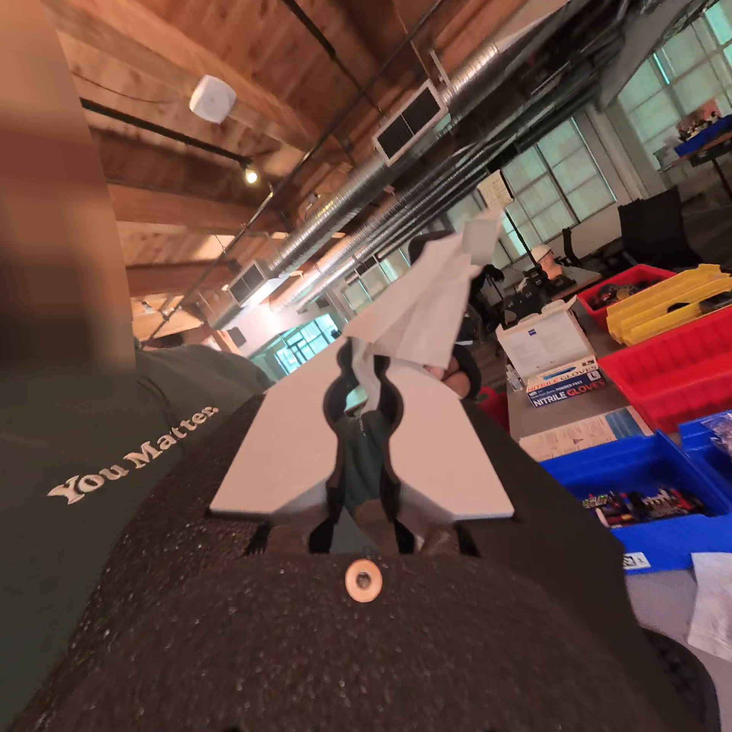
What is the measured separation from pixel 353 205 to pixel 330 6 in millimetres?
1514

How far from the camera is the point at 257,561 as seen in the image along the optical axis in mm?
52

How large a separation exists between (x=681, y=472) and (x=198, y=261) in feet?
16.741

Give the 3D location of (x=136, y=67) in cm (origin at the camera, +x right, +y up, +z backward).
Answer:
(-118.1, 153.9, -158.2)

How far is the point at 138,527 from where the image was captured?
0.060 metres

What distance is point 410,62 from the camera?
3.236 metres

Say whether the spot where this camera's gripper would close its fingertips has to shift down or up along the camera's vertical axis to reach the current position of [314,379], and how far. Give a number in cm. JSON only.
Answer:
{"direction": "down", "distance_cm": 1.9}

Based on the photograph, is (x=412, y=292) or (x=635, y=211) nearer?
(x=412, y=292)

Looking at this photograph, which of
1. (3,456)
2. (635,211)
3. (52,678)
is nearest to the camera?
(52,678)

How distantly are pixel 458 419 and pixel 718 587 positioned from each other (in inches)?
24.86

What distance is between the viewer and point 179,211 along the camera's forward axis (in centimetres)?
292.0

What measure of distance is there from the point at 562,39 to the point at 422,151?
281.8 centimetres

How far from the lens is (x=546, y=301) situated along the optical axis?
137.5 cm

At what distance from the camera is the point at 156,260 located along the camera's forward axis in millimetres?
3824

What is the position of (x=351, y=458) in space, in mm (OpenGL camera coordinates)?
(-18, -118, -395)

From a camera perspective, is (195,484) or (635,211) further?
(635,211)

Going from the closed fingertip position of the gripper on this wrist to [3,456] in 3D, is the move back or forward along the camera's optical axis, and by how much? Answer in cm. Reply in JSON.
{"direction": "forward", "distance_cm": 4.7}

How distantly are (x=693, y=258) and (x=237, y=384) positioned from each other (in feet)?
9.806

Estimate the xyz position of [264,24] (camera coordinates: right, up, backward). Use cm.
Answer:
(-69.7, 235.2, -211.5)

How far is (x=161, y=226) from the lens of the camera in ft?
8.910

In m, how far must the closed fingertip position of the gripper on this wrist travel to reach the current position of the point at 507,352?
1.176

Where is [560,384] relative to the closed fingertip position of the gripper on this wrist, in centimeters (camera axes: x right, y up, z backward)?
(61.0, -7.1, -81.2)

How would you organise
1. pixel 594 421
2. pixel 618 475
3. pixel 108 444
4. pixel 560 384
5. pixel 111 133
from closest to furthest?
pixel 108 444
pixel 618 475
pixel 594 421
pixel 560 384
pixel 111 133

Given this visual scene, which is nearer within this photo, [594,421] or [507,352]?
[594,421]

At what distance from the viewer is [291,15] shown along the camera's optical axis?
2.171m

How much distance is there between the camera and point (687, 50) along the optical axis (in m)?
4.854

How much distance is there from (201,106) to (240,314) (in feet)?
10.216
